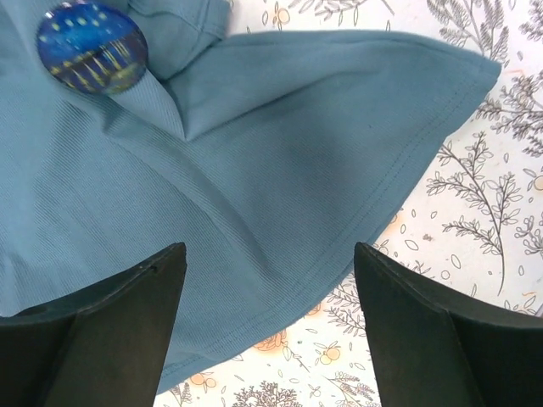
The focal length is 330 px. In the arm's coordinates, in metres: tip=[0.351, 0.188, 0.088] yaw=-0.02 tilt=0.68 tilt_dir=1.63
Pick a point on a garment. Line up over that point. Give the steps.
Garment: at (266, 150)
Spot straight below the gripper: (277, 214)
Offset right in the image ≈ -0.007 m
Offset up in the image ≈ 0.042 m
Image right, in the arm's axes = (cos(yaw), sin(yaw)) = (cos(-0.02), sin(-0.02)) = (1.000, -0.020)
Image up, in the arm's axes = (-sin(yaw), cos(yaw)) = (0.020, 1.000)
Move = offset right × image right + offset up × image up = -0.007 × (1.000, -0.020) + 0.042 × (0.020, 1.000) = (-0.006, 0.042) m
New position = tip + move = (0.351, 0.188) + (-0.006, 0.042) = (0.345, 0.230) m
Length of the move = √((-0.006)² + 0.042²) = 0.042 m
Lined up to begin with (within 0.02 m)? 0.042 ≥ 0.02, so no
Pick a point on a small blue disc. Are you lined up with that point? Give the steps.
Small blue disc: at (91, 46)
Spot straight below the gripper: (277, 214)
Offset right in the image ≈ -0.076 m
Offset up in the image ≈ 0.088 m
Image right, in the arm's axes = (cos(yaw), sin(yaw)) = (cos(-0.02), sin(-0.02)) = (1.000, -0.020)
Image up, in the arm's axes = (-sin(yaw), cos(yaw)) = (0.020, 1.000)
Move = offset right × image right + offset up × image up = -0.076 × (1.000, -0.020) + 0.088 × (0.020, 1.000) = (-0.074, 0.090) m
New position = tip + move = (0.351, 0.188) + (-0.074, 0.090) = (0.277, 0.278) m
Length of the move = √((-0.074)² + 0.090²) = 0.117 m
Lined up (within 0.02 m)? 0.117 ≥ 0.02, so no
